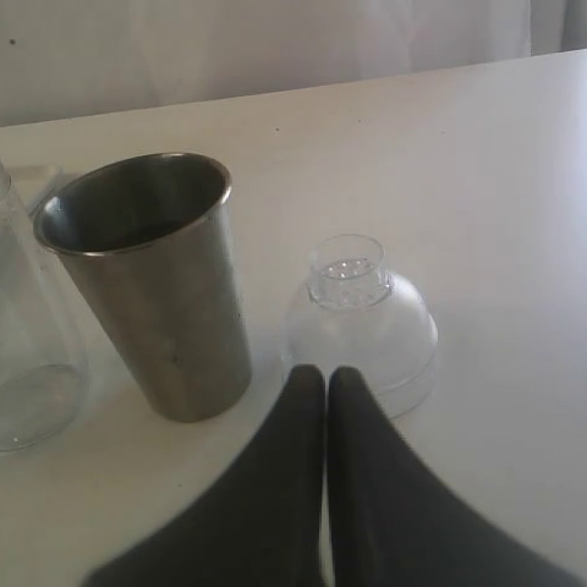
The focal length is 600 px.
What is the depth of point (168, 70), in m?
0.743
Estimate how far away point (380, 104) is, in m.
0.666
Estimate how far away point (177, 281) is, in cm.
26.8
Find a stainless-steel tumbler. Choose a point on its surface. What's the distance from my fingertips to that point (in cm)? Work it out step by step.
Where the fingertips would meet: at (325, 435), depth ≈ 12.0 cm
Stainless-steel tumbler: at (136, 229), depth ≈ 31.9 cm
Ahead = object depth - fingertip depth = 31.9 - 12.0 = 19.9 cm
Right of the fingertips ≈ -9.7 cm
Down from the fingertips ≈ -5.3 cm
Distance = sqrt(ahead^2 + right^2 + down^2) = sqrt(19.9^2 + (-9.7)^2 + (-5.3)^2) = 22.8 cm
